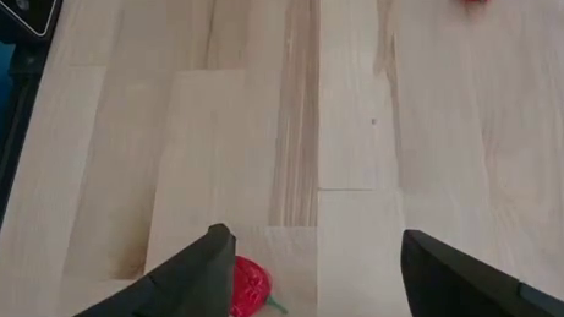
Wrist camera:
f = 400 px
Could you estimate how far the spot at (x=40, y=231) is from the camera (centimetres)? Maybe 22.6 centimetres.
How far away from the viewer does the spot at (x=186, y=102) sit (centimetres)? 24.9 centimetres from the camera.
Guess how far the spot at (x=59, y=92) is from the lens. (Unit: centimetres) Roughly 26.0 centimetres.
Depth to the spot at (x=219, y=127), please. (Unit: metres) 0.240 metres or so.
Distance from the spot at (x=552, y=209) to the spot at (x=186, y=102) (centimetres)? It's about 21.6 centimetres.
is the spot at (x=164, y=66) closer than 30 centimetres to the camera Yes
